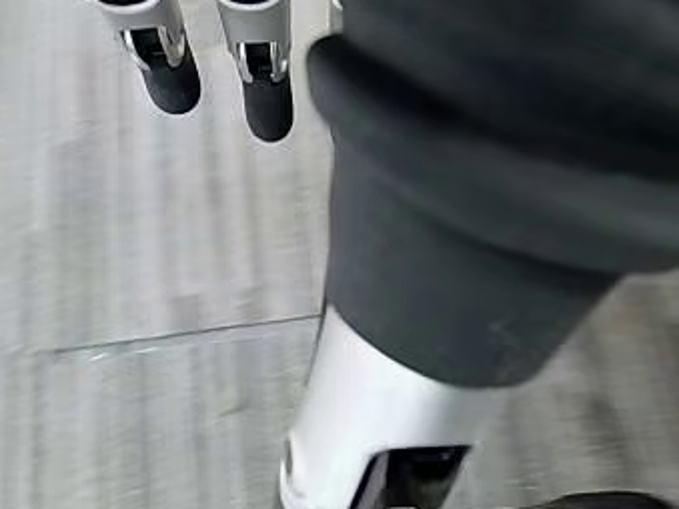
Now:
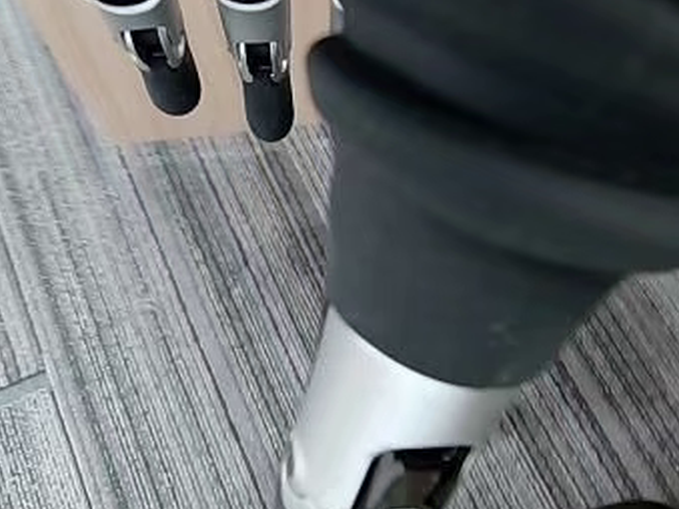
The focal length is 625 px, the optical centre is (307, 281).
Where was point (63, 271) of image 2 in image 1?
hidden
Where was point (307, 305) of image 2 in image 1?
hidden
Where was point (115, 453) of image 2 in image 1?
hidden
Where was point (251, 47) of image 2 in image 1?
on the gripper
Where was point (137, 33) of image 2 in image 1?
on the gripper
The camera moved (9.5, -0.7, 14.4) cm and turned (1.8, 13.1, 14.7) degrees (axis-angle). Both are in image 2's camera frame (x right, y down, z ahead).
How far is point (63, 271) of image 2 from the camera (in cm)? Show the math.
Same point in image 1: hidden, so can't triangulate
Depth by eye ≈ 50.5 cm
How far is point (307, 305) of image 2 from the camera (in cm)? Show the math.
Same point in image 1: hidden, so can't triangulate
Depth by eye ≈ 49.8 cm
